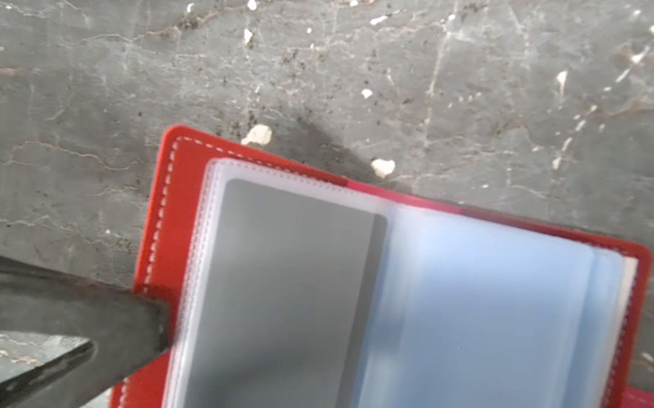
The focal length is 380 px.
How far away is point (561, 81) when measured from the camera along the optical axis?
0.132m

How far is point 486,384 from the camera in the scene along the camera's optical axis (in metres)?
0.115

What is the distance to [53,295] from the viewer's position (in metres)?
0.094

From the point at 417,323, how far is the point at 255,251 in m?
0.058

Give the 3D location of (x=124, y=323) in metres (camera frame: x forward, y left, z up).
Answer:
(0.100, 0.054, -0.030)

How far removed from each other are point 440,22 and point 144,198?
0.135 m

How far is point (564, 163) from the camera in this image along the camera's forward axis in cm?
12.9

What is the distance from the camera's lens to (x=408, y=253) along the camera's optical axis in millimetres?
126

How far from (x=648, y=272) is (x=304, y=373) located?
11.3 centimetres

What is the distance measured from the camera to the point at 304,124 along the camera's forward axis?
0.151m

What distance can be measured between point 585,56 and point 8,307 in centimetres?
18.2

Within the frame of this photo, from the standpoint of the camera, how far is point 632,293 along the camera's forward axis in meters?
0.116

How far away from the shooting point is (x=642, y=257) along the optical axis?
11.9cm

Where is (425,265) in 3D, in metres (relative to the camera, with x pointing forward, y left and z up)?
(0.124, -0.032, -0.019)

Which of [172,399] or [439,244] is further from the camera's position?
[439,244]

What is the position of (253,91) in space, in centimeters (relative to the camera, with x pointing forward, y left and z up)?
(15.8, 3.0, 4.2)

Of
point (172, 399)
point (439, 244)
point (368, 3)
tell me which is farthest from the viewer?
point (368, 3)

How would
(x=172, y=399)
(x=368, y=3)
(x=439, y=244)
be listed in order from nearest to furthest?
(x=172, y=399), (x=439, y=244), (x=368, y=3)

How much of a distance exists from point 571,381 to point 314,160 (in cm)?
11.0

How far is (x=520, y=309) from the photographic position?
0.380 ft

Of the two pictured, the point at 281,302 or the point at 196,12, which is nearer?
the point at 281,302

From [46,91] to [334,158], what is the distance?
14.1 centimetres

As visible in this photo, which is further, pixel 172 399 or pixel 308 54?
pixel 308 54
